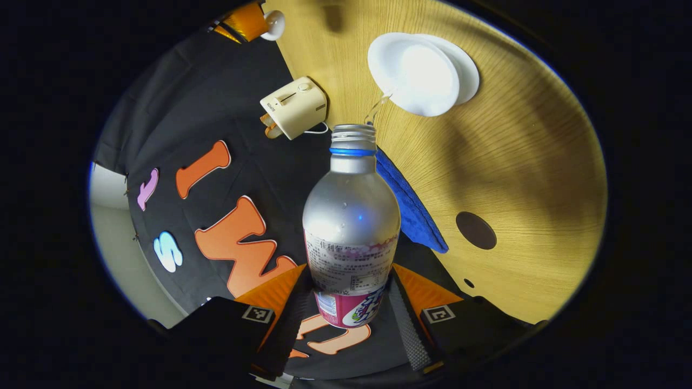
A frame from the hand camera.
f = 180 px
In terms of depth, which comes first from the camera: the spot at pixel [347, 82] or the spot at pixel [313, 245]? The spot at pixel [313, 245].
In terms of depth, which comes first from the camera: the spot at pixel [356, 305] or the spot at pixel [241, 85]? The spot at pixel [356, 305].
In terms of depth, which comes first from the camera: the spot at pixel [207, 248] or the spot at pixel [449, 121]? The spot at pixel [449, 121].
